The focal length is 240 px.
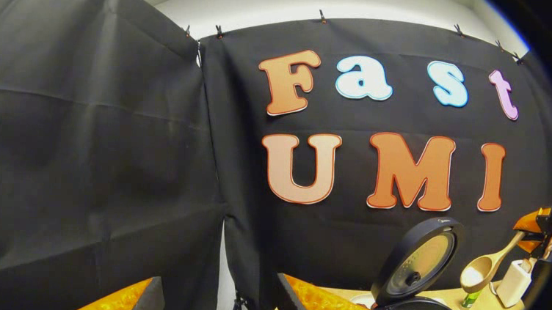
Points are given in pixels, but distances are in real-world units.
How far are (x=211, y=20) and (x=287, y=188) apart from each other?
3.871ft

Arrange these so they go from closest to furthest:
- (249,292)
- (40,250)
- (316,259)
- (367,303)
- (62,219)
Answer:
(40,250), (62,219), (367,303), (316,259), (249,292)

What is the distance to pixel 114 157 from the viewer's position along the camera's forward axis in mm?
499

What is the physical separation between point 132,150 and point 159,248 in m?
0.357

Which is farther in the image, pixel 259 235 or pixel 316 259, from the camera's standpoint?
pixel 259 235

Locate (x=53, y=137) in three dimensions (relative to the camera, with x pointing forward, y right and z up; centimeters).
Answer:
(32.0, -44.9, 6.0)

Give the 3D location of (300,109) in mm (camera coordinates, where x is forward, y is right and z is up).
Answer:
(982, 111, 219)

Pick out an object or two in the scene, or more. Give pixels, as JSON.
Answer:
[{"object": "light wooden spoon", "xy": [481, 270]}]

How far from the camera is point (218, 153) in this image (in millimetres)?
1075

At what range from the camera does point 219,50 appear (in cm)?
112.9

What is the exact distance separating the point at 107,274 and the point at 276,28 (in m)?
1.328

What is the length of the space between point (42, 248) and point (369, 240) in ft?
3.436

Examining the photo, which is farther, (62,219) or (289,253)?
(289,253)

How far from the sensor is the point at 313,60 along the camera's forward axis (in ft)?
3.187

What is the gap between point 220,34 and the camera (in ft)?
3.710

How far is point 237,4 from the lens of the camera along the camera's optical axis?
1.138 meters

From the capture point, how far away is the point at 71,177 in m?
0.358

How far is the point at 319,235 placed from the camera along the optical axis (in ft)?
3.049
